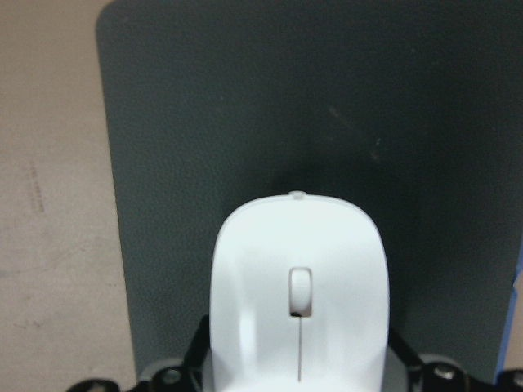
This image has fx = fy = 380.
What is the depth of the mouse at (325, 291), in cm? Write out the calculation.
Physical size ≈ 5.6 cm
Opposite edges: (211, 291), (388, 291)
Apparent size = 388 - 211 = 177 px
Distance from the camera = focal length · physical size / apparent size = 380 · 5.6 / 177 = 12.0 cm
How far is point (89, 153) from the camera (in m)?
0.147
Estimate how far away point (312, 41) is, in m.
0.136
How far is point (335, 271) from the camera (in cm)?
11.9
